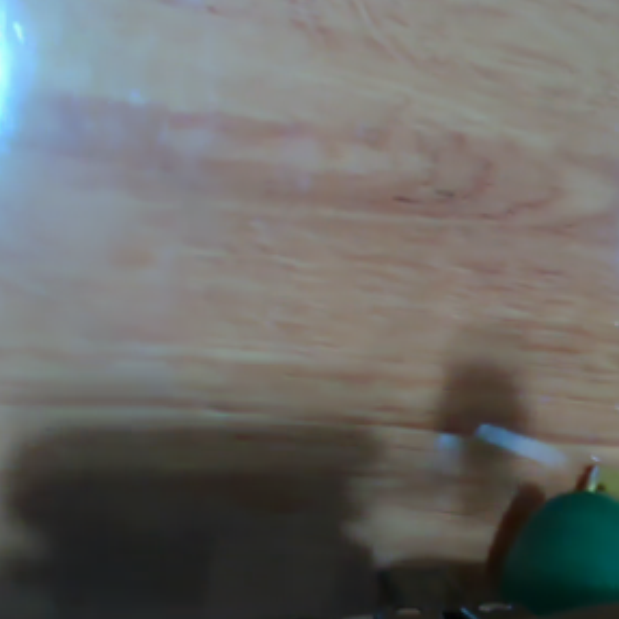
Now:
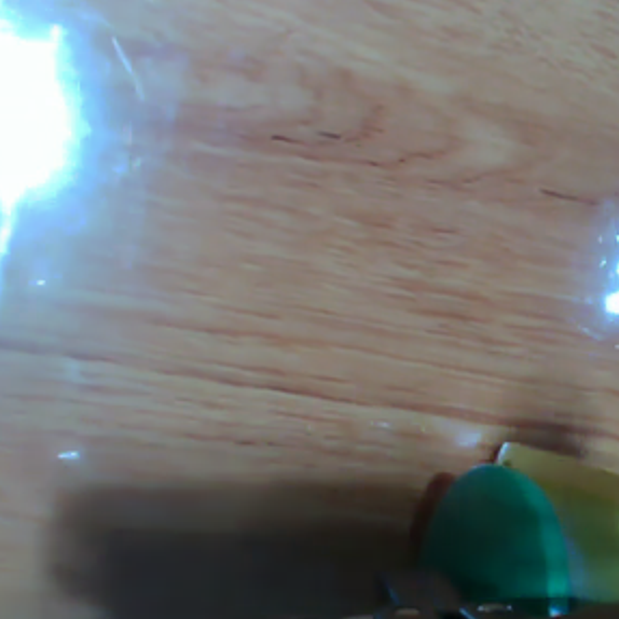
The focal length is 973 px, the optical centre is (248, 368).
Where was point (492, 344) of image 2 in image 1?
[593, 372]
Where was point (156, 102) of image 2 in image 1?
[289, 176]
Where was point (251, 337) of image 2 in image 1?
[379, 381]
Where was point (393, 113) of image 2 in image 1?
[501, 169]
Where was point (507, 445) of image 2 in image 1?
[599, 464]
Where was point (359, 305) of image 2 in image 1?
[474, 346]
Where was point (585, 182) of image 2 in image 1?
out of view
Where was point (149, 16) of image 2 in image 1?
[282, 96]
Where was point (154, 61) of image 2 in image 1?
[287, 137]
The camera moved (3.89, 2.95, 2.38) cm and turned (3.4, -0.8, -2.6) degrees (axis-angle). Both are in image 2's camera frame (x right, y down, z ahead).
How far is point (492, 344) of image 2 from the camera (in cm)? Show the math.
In image 1: (593, 372)
Lens distortion: small
Corrected for the turn = (593, 372) rotated by (-3.4, 0.8, 2.6) degrees = (607, 446)
Parallax in x = 607 − 492 = 115 px
Pixels from centre = 607 − 248 = 359 px
Depth = (focal length × move right − pixels from centre × move ahead) ÷ parallax = (973 × 3.89 − 359 × 2.38) ÷ 115 = (3784.97 − 854.42) ÷ 115 = 2930.55 ÷ 115 = 25.5 cm
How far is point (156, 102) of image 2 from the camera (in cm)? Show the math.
In image 1: (289, 176)
Lens distortion: small
Corrected for the turn = (289, 176) rotated by (-3.4, 0.8, 2.6) degrees = (309, 238)
Parallax in x = 309 − 156 = 153 px
Pixels from centre = 309 − 248 = 61 px
Depth = (focal length × move right − pixels from centre × move ahead) ÷ parallax = (973 × 3.89 − 61 × 2.38) ÷ 153 = (3784.97 − 145.18) ÷ 153 = 3639.79 ÷ 153 = 23.8 cm
